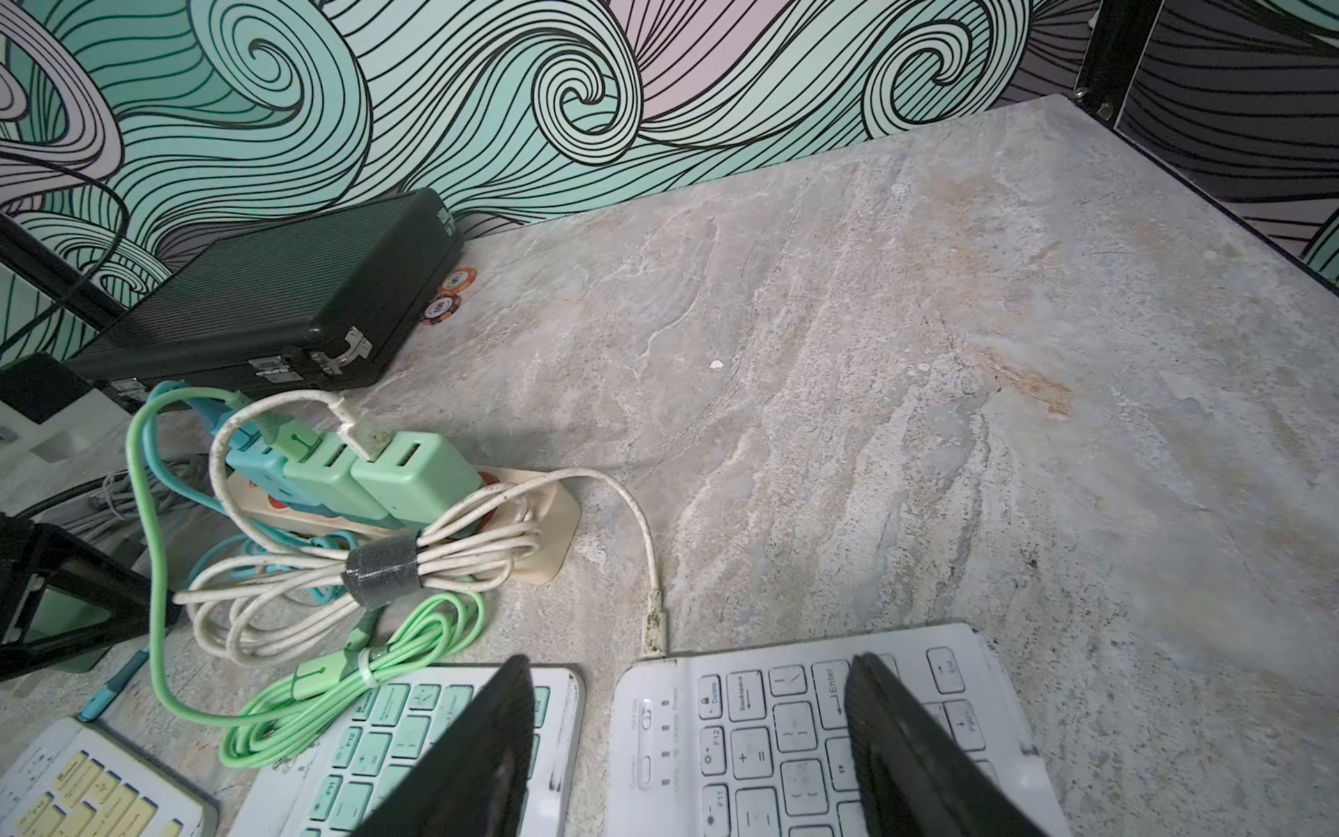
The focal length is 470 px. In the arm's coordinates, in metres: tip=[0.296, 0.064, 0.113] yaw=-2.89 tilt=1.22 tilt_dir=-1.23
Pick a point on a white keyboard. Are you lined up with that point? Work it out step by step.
White keyboard: pixel (796, 745)
Where the gripper would land if it went straight down: (749, 772)
Gap right in the picture: about 0.017 m
Gap up in the picture: about 0.007 m
Picture right, in the arm's axes = (cos(yaw), sin(yaw)) = (cos(-2.89), sin(-2.89)) = (-0.969, -0.249)
Picture up, in the arm's axes = (-sin(yaw), cos(yaw)) = (0.249, -0.969)
Move = gap right * picture right + gap up * picture up = 0.017 * (-0.969, -0.249) + 0.007 * (0.249, -0.969) = (-0.015, -0.011) m
Goal = tip + move = (0.296, 0.064) + (-0.015, -0.011) = (0.281, 0.053) m
Length of the move = sqrt((-0.015)^2 + (-0.011)^2) = 0.019 m
Lined up (within 0.02 m)? 0.019 < 0.02, so yes
